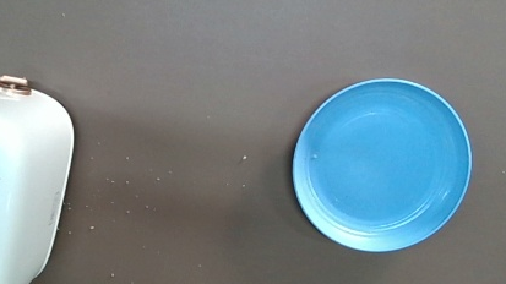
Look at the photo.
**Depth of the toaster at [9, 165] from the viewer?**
38.6 centimeters.

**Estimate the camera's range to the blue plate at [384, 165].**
54.7 centimeters.

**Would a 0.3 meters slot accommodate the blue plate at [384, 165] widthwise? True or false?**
True.

